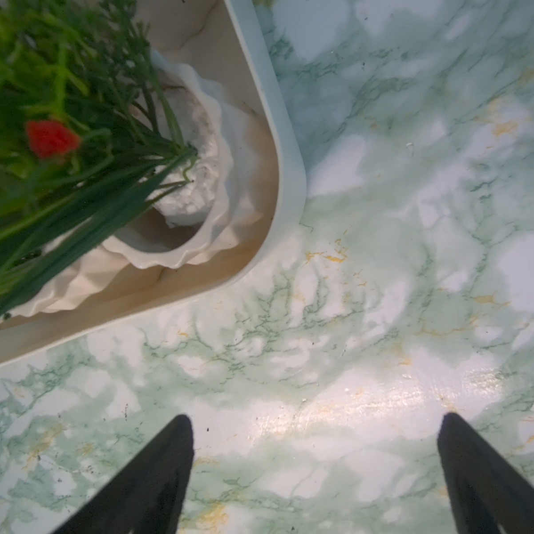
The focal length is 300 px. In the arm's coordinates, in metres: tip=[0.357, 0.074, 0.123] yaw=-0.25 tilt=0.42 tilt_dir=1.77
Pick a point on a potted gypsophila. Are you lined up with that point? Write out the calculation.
Potted gypsophila: at (26, 143)
Where the gripper would land: (340, 325)
Offset right in the picture ≈ -0.069 m
Offset up in the picture ≈ 0.080 m
Picture right, in the arm's axes = (cos(yaw), sin(yaw)) = (cos(-0.25), sin(-0.25)) = (0.969, -0.247)
Picture up, in the arm's axes = (-sin(yaw), cos(yaw)) = (0.247, 0.969)
Move = offset right × picture right + offset up × picture up = -0.069 × (0.969, -0.247) + 0.080 × (0.247, 0.969) = (-0.047, 0.095) m
Target = tip + move = (0.357, 0.074) + (-0.047, 0.095) = (0.310, 0.169) m
Length of the move = √((-0.047)² + 0.095²) = 0.106 m
Lined up (within 0.02 m)? 0.106 ≥ 0.02, so no
